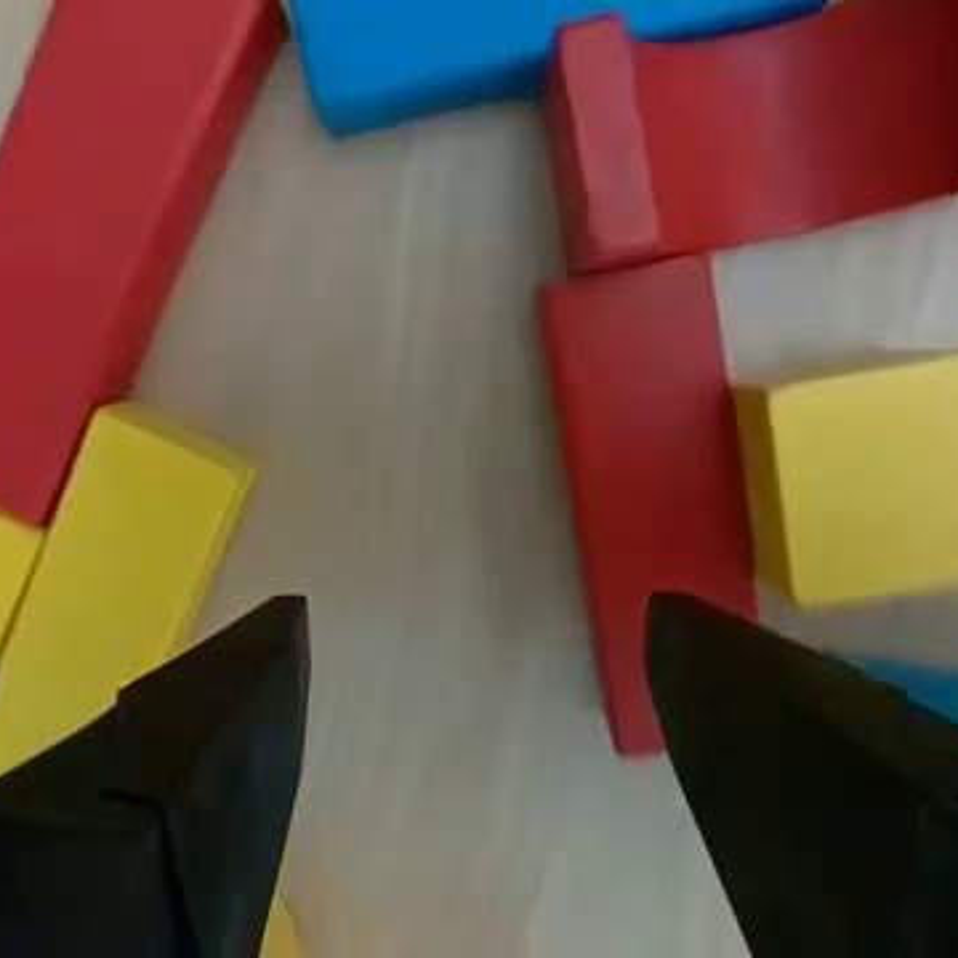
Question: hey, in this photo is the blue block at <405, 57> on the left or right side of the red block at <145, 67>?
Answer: right

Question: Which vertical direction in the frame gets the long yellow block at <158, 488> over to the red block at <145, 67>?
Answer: up

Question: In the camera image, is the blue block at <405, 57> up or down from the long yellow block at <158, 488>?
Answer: up

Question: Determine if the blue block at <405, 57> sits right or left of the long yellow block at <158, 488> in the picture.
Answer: right

